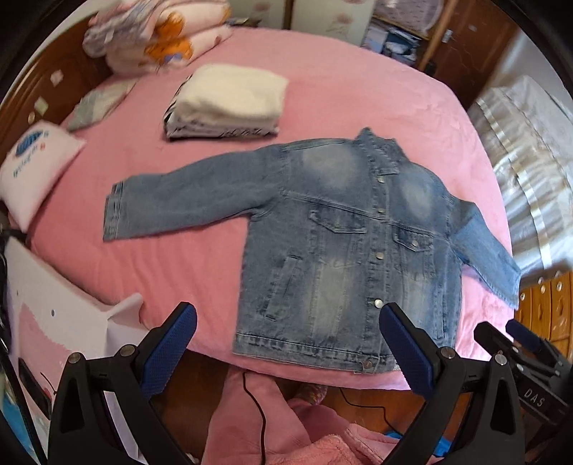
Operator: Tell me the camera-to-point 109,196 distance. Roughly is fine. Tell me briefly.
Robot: Maybe 46 cm.
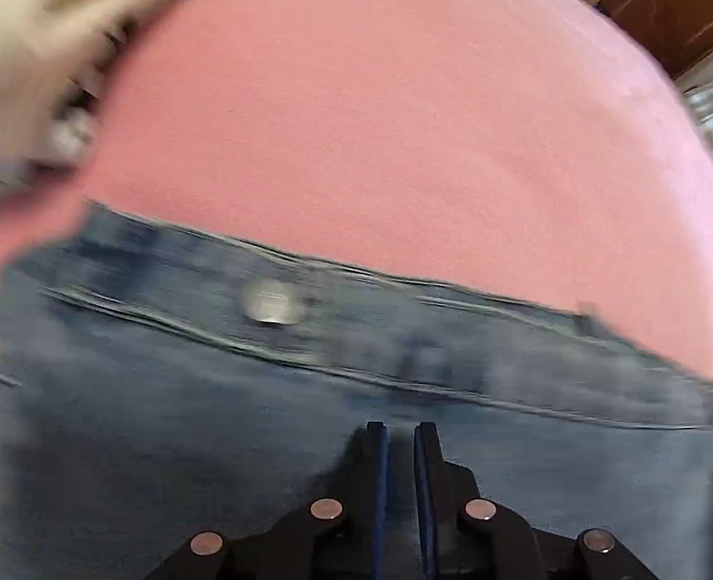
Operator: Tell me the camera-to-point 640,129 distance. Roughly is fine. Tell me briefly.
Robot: Maybe 32 cm.
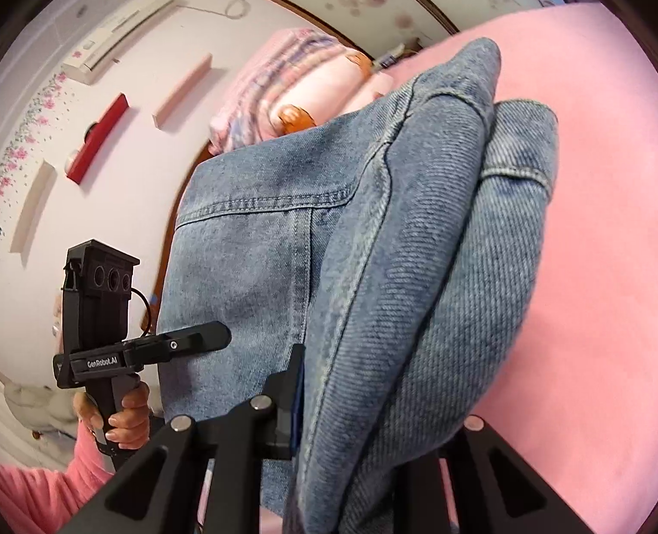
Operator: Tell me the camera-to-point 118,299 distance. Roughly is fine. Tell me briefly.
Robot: Maybe 17 cm.
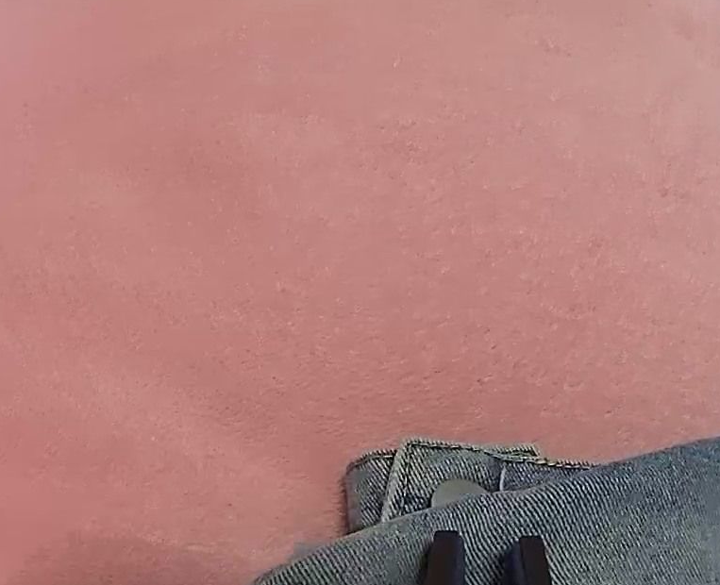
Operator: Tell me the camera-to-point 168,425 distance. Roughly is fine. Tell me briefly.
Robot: Maybe 14 cm.
